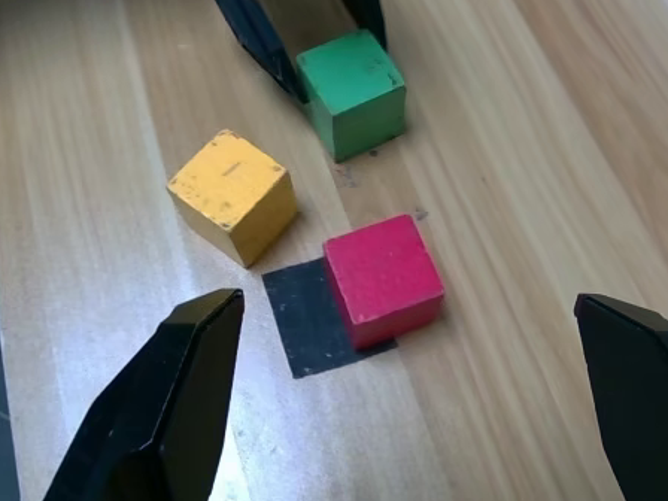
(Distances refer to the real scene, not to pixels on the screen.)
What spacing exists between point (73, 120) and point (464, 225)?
0.211 meters

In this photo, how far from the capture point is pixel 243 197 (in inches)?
9.94

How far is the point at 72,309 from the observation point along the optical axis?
0.273 m

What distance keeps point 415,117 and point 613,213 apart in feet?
0.378

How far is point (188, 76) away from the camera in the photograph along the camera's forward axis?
1.078 ft

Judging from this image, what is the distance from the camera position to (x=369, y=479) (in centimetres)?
23.9

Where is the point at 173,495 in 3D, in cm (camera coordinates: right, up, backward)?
(-2.3, -3.5, -8.4)

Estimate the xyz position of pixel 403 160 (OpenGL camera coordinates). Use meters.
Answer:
(0.037, 0.047, -0.310)

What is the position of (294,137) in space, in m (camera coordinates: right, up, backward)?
(-0.020, 0.058, -0.310)

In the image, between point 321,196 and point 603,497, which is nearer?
point 603,497

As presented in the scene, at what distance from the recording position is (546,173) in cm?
30.3

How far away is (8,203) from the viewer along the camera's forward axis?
0.297m

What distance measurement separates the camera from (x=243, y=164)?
0.259 metres

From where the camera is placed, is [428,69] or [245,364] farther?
[428,69]

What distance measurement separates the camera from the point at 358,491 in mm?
237

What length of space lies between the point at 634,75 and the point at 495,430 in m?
0.223

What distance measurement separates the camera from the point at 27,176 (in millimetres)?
304

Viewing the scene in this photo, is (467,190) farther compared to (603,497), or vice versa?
(467,190)

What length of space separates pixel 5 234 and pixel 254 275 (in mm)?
123

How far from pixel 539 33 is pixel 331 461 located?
27.2cm

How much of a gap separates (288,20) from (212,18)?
4.3 cm
